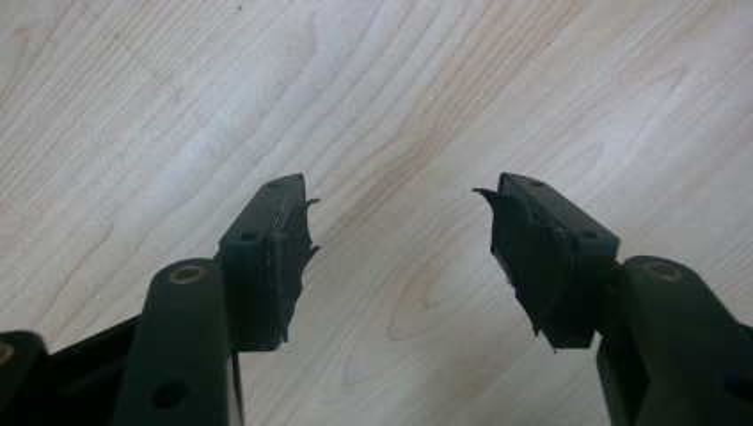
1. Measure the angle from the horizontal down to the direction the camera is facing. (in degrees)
87 degrees
